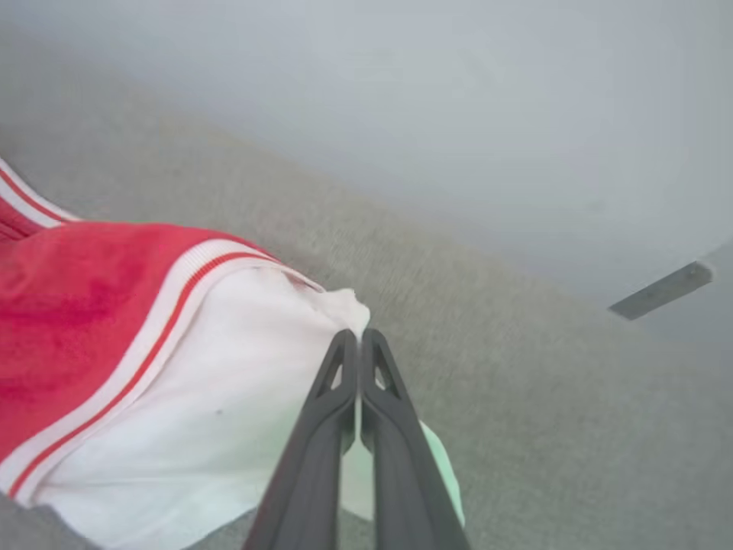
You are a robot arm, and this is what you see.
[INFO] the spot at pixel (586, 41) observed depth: 23.7 cm
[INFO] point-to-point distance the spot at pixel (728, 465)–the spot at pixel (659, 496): 6.8 cm
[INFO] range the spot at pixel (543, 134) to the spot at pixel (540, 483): 24.7 cm
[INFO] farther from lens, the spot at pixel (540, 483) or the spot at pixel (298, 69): the spot at pixel (298, 69)
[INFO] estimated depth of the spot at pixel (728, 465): 23.7 cm
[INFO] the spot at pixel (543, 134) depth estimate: 29.9 cm
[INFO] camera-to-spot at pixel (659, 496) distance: 21.4 cm
